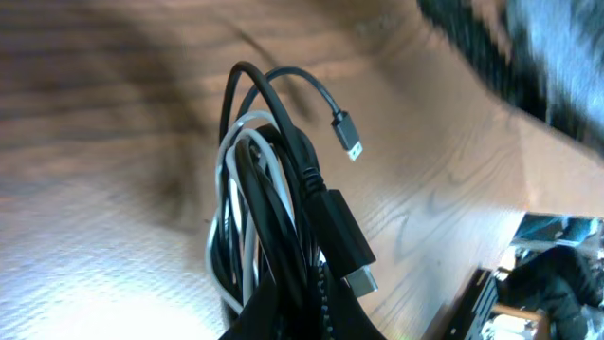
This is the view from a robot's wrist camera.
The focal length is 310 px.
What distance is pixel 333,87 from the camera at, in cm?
29.1
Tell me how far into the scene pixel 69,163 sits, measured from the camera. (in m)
0.158
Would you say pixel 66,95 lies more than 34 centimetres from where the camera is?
No.
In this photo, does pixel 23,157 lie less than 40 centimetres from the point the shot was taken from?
Yes.
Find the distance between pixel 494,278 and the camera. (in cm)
53.7
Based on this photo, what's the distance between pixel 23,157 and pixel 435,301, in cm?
46.9
